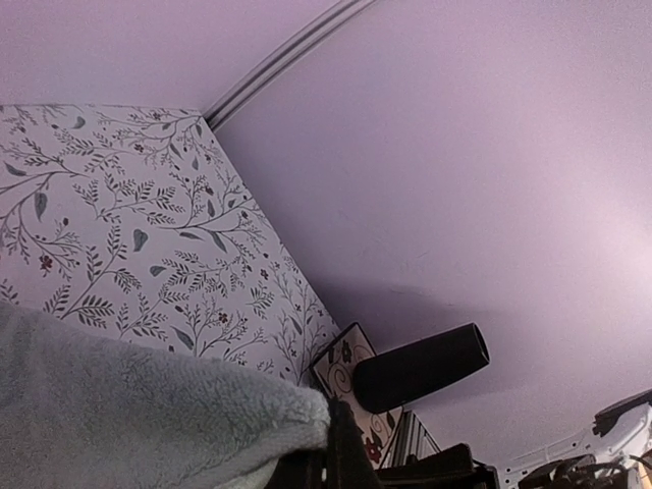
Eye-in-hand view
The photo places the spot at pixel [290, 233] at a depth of 0.646 metres.
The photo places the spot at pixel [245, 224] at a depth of 0.537 metres.
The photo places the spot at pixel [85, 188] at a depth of 0.306 metres.
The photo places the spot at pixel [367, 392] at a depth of 0.516 metres.
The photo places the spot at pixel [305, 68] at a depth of 0.566 metres.
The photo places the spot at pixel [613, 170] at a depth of 0.447 metres.
